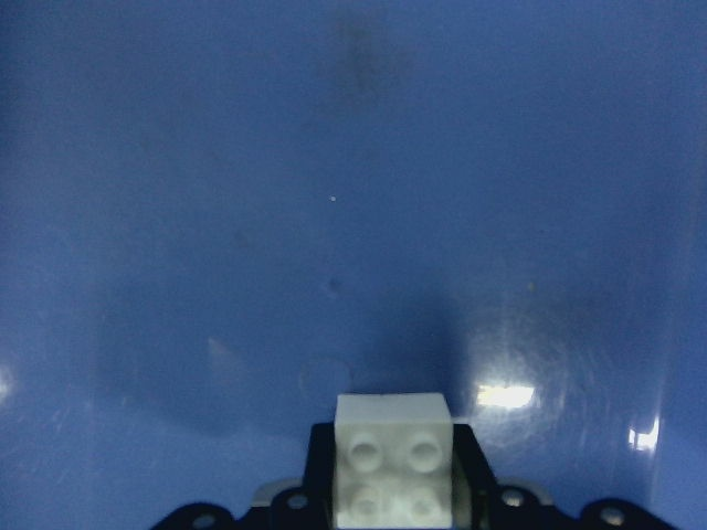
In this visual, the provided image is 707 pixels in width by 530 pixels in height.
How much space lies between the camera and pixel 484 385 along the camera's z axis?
0.17 meters

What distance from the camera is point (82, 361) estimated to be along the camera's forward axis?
161mm

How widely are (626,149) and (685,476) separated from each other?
0.11 metres

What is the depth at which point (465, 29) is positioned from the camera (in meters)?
0.16

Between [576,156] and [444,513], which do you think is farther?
[576,156]

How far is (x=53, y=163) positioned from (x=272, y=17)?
0.08 meters

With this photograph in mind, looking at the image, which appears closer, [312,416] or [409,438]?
[409,438]

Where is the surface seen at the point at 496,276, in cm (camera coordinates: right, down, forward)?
(4.5, 0.3, 16.6)

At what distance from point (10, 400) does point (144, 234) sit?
0.07 metres

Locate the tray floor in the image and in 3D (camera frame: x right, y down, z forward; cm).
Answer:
[333, 199], at (-0.7, -2.1, 16.0)

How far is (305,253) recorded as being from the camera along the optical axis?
0.16 metres

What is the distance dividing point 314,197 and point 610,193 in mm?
95

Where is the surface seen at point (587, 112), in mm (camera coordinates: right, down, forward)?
(73, -49, 162)

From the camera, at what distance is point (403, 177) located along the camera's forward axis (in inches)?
6.32

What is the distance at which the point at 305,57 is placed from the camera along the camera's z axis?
15.5 centimetres

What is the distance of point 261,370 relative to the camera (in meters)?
0.17

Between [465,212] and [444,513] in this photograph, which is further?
[465,212]

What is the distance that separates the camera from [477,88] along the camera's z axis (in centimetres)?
15.9
